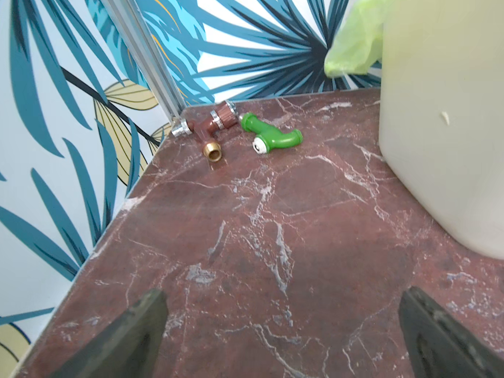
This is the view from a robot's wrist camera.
With respect to the fingertips, the brown valve shows up on the left side of the frame.
The move from the green fitting near column 269, row 139 to the brown valve near column 223, row 119 in camera left/right, up/down and forward/back is 7 cm to the left, 3 cm up and 5 cm forward.
